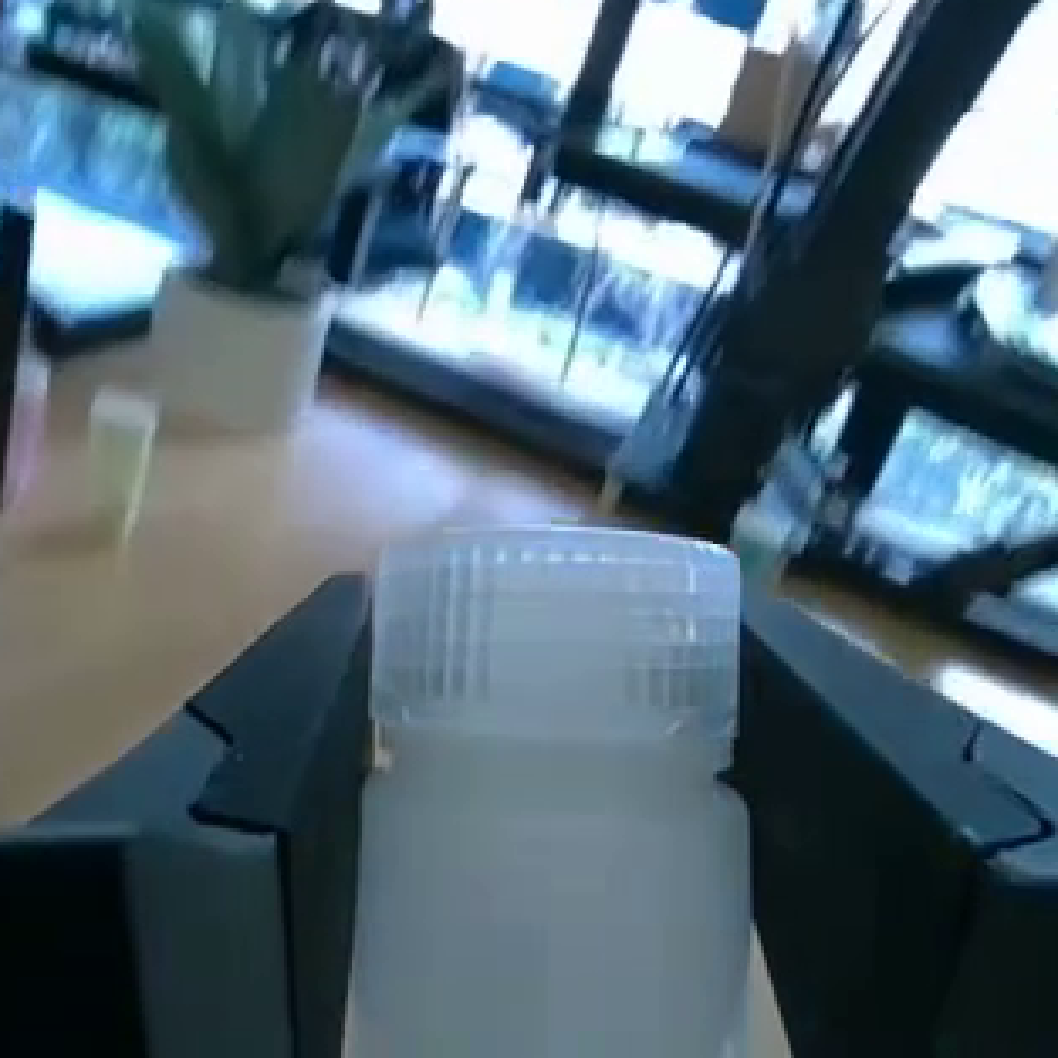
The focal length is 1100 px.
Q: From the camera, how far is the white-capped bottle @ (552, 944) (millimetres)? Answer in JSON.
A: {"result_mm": 80}
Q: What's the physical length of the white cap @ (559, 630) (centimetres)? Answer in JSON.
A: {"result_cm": 3.0}
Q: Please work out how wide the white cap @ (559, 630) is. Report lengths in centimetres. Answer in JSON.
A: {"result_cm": 1.6}
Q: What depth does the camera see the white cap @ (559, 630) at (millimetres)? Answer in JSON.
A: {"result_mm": 83}
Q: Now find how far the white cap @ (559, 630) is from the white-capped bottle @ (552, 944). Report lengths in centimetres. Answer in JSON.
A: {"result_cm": 2.3}
